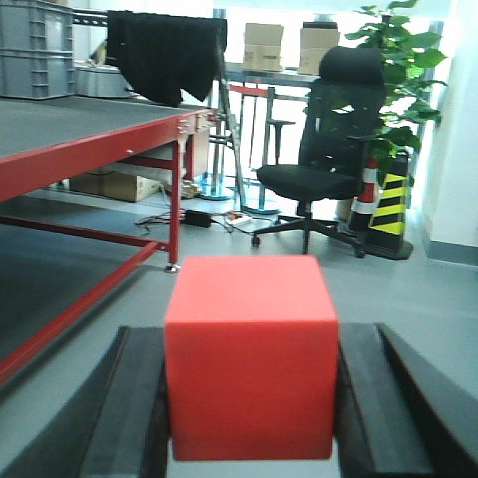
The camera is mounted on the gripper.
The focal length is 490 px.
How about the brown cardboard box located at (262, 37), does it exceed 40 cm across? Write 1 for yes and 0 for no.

0

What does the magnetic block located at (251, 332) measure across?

3 cm.

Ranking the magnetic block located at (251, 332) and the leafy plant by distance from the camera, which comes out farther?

The leafy plant.

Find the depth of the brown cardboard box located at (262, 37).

332 cm.

